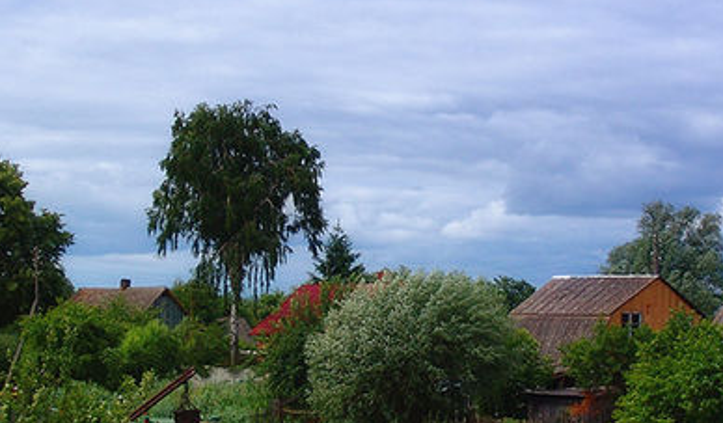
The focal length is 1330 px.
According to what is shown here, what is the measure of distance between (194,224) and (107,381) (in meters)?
9.24

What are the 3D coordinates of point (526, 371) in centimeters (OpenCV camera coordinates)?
(539, 524, 4303)

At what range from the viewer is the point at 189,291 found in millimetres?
75118

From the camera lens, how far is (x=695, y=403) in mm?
33277

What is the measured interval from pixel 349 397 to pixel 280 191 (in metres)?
22.9

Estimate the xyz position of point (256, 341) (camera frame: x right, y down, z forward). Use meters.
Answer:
(-4.20, 5.21, 52.68)

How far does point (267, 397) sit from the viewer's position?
4756 cm

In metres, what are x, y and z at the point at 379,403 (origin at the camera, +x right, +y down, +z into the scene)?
(0.54, 5.90, 40.43)

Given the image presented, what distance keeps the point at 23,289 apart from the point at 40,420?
49.5 m

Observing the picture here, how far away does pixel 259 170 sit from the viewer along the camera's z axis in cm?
6163

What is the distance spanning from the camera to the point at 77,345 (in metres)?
54.0

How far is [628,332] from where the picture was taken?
132 ft

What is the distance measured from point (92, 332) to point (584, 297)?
66.5ft

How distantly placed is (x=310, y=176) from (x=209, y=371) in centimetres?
1120

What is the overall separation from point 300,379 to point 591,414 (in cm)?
1127

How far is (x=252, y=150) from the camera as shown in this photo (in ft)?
203

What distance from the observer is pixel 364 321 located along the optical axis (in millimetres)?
41140

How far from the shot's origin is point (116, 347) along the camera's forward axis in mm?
57052
